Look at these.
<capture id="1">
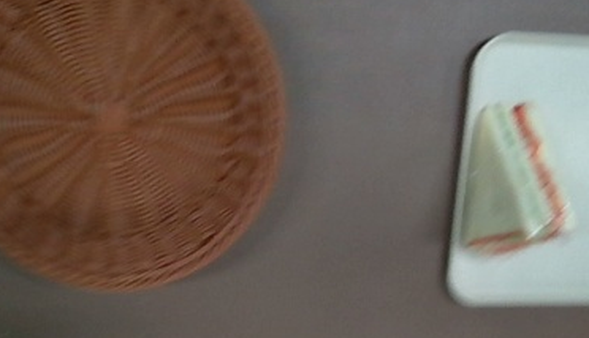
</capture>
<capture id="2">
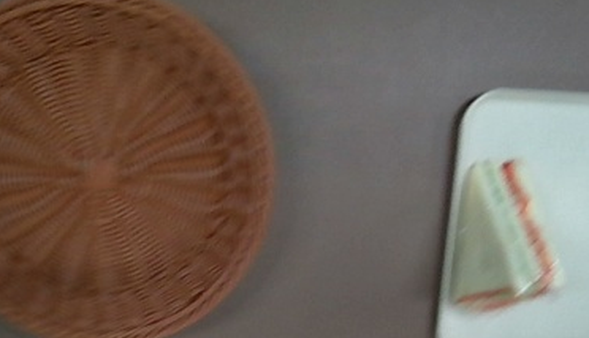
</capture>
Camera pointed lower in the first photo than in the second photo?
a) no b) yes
b) yes
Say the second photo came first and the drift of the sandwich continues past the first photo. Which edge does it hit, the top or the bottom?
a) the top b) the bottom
a) the top
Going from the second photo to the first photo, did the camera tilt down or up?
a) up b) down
b) down
